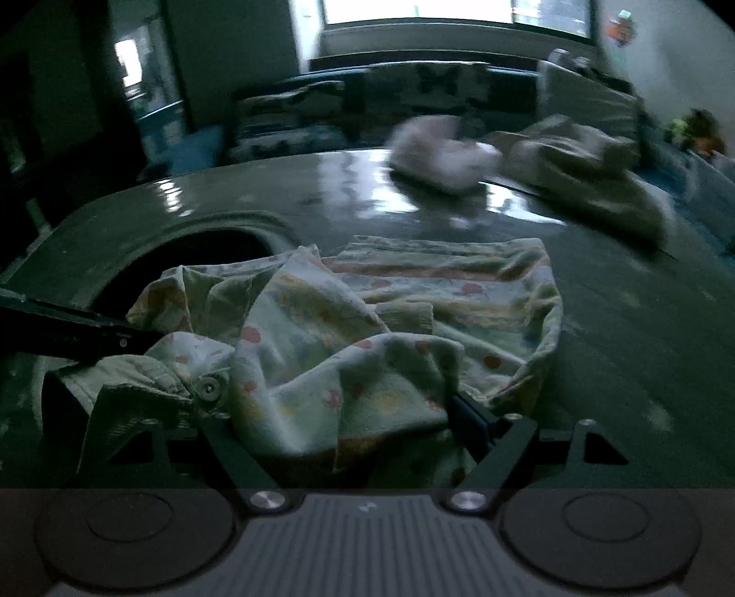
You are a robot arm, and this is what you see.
Q1. Compared with the spot at (416, 416), is the table seen at (620, 345) farther from the camera?
A1. yep

Q2. Compared with the spot at (183, 484), is the spot at (240, 70) farther from the camera?
A2. yep

Q3. Compared with the spot at (193, 163), is the spot at (371, 372) farther from the camera?
A3. nope

Q4. Compared with the spot at (496, 481), is the spot at (582, 154) farther from the camera?
A4. yep

